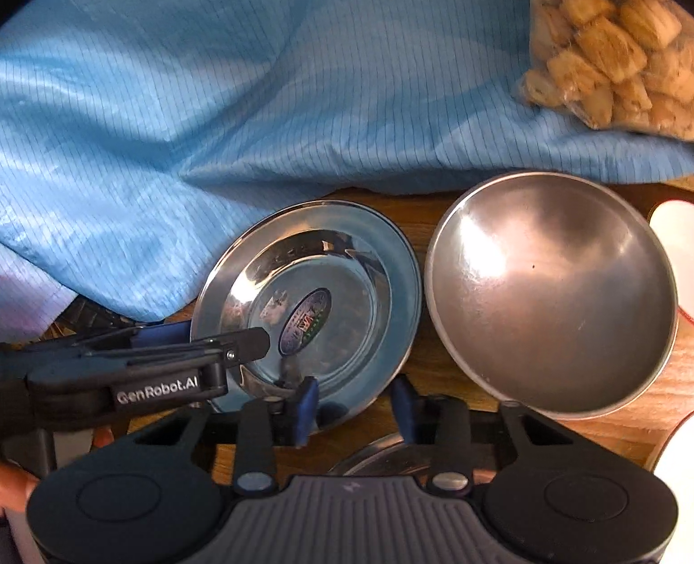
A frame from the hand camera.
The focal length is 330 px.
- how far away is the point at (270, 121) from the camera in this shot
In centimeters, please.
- Looks like 21.9 centimeters.
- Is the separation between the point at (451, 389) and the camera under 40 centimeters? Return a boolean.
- True
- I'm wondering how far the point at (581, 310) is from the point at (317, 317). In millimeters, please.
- It's about 143 millimeters.
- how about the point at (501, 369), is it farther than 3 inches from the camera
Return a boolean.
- True
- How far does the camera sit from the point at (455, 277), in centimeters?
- Looks like 14.8 centimeters.
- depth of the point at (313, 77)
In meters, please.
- 0.205 meters, roughly.
